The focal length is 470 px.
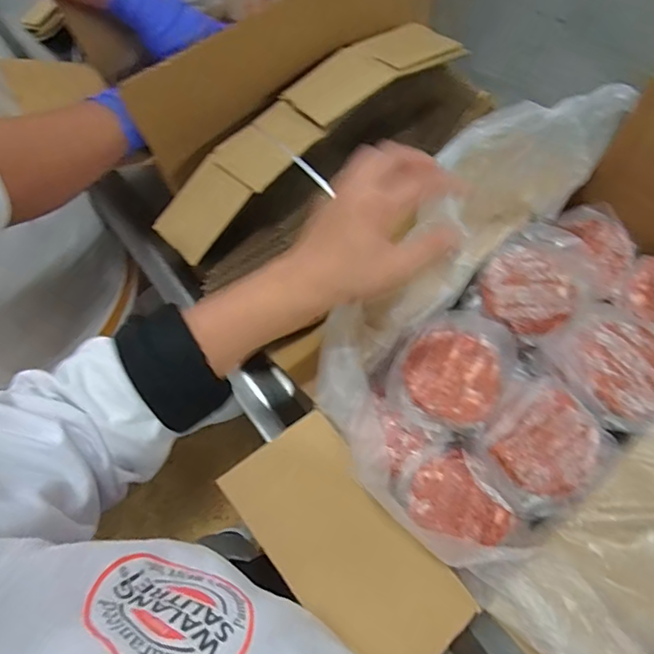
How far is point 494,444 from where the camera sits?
42.3cm

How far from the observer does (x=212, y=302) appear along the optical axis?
1.146 ft

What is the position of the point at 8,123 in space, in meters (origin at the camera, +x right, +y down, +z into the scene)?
(-0.274, -0.175, 0.408)

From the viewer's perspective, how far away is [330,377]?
0.449 metres

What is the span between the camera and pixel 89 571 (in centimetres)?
21.0

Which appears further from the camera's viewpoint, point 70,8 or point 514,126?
point 70,8

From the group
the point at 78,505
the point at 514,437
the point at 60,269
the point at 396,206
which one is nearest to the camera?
the point at 78,505

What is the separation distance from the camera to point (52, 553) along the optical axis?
0.202 m

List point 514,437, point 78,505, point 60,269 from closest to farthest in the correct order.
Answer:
point 78,505 < point 514,437 < point 60,269

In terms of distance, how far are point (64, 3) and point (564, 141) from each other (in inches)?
24.25

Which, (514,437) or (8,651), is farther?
(514,437)

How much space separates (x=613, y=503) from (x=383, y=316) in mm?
252

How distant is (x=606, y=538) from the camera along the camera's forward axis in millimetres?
374

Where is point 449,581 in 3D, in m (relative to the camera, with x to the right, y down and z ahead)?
(0.097, 0.200, 0.374)

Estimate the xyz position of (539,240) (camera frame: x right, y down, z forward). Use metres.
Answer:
(0.212, -0.087, 0.472)

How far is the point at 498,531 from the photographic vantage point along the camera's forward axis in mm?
425

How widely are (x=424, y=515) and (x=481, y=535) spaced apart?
0.052m

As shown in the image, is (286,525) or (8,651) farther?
(286,525)

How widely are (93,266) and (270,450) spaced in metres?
0.396

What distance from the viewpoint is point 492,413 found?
1.418 ft

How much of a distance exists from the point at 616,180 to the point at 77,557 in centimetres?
56.2

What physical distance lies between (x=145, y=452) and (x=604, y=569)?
0.356 metres

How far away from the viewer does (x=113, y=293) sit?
2.290ft
